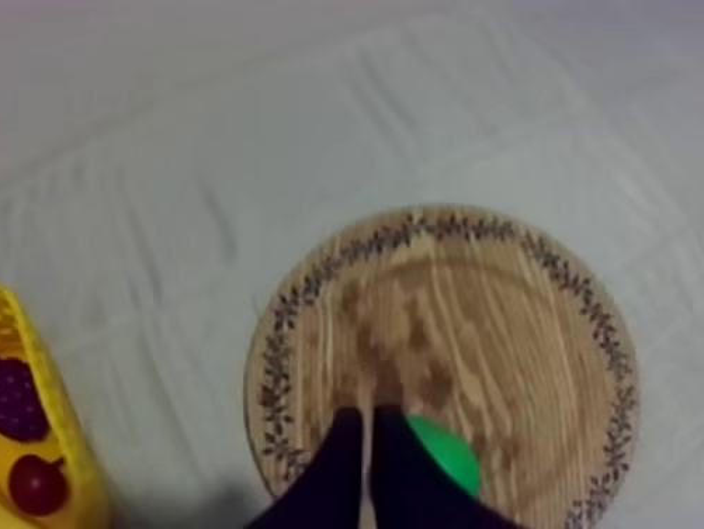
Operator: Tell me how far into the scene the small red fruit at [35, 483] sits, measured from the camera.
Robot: roughly 344 millimeters
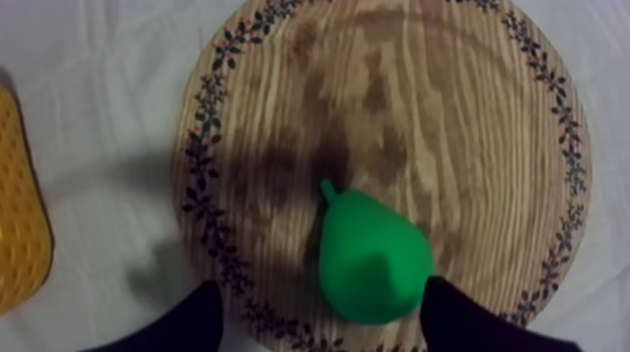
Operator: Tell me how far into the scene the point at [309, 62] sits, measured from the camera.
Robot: roughly 261 millimeters
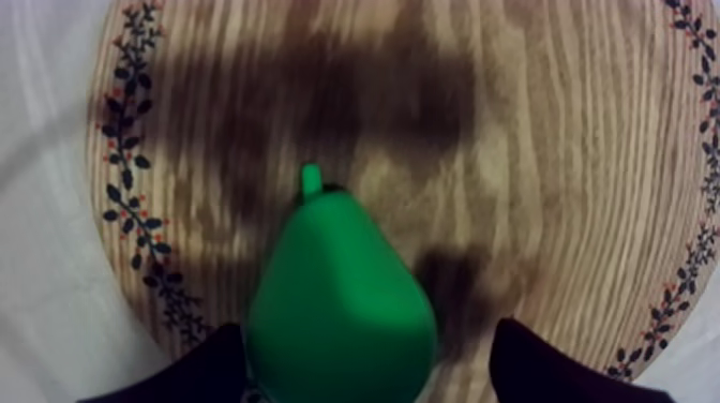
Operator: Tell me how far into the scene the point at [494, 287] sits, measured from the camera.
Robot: roughly 183 millimeters
